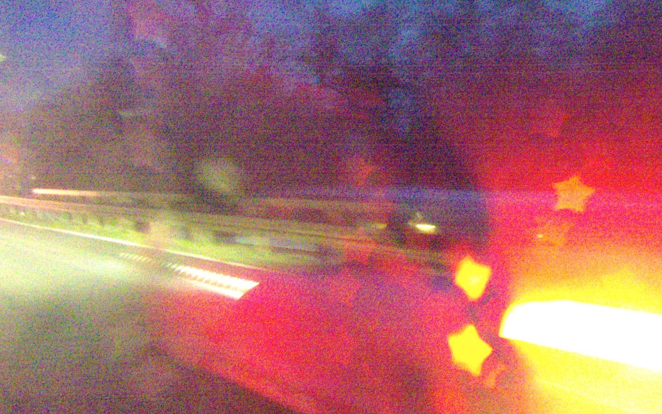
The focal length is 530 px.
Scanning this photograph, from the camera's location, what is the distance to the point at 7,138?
38.7 metres

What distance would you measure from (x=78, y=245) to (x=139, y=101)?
53.5 meters

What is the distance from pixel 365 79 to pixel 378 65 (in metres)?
2.08

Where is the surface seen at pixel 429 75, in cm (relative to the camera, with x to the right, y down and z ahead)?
(916, -1172, 4727)

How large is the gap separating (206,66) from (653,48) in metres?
57.1

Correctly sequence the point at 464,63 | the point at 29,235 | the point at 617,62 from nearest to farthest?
the point at 29,235
the point at 617,62
the point at 464,63

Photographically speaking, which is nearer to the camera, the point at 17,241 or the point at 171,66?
the point at 17,241

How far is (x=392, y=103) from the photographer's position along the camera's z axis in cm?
5538

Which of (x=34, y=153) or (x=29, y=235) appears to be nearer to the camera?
(x=29, y=235)

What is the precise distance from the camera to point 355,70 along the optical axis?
49894 mm

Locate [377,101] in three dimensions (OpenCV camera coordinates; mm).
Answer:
(5236, -11379, 58167)

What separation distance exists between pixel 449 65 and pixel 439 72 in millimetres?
1091

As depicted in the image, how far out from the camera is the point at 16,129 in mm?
38963

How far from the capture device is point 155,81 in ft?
226

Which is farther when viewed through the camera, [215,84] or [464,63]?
[215,84]

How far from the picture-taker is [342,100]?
55435 mm

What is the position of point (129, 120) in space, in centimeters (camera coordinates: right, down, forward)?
(-2456, -1040, 6788)

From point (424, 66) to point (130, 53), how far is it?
3398cm

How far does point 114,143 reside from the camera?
73.2 meters

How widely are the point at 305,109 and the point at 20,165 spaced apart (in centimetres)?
2359

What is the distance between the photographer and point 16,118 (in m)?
39.0

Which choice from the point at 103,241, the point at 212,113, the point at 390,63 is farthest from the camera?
the point at 212,113

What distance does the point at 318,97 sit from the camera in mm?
52108
